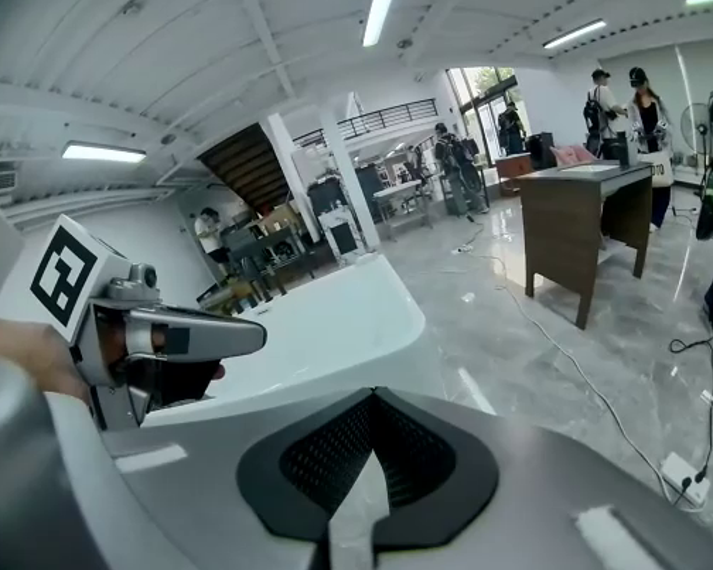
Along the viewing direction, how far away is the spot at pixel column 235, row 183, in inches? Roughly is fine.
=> 158
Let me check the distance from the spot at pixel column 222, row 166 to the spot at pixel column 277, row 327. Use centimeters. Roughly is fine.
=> 401
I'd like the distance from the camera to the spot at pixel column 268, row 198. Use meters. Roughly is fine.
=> 4.53
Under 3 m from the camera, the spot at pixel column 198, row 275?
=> No.
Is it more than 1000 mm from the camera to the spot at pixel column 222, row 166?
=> Yes.
